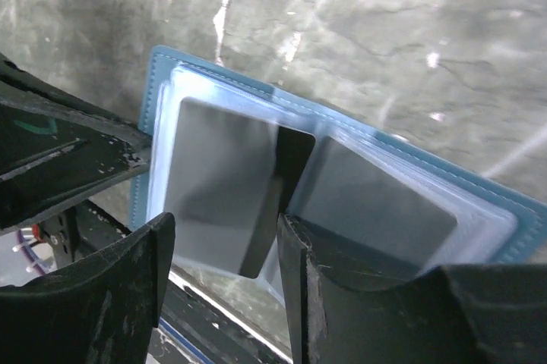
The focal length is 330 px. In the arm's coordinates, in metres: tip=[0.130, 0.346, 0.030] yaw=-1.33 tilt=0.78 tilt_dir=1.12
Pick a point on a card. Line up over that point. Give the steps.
Card: pixel (222, 178)
Spot straight below the gripper: (225, 221)
Offset right in the picture ≈ -0.001 m
Offset up in the picture ≈ 0.021 m
Picture right, in the arm's axes = (cos(yaw), sin(yaw)) = (cos(-1.33), sin(-1.33)) = (0.238, -0.971)
Picture up, in the arm's axes = (-sin(yaw), cos(yaw)) = (0.971, 0.238)
Move = offset right × picture right + offset up × picture up = -0.001 × (0.238, -0.971) + 0.021 × (0.971, 0.238) = (0.020, 0.006) m
New position = tip + move = (0.130, 0.346) + (0.020, 0.006) = (0.150, 0.352) m
Length of the move = √(0.020² + 0.006²) = 0.021 m
Lined up before the move (within 0.02 m)? 0.021 ≥ 0.02, so no
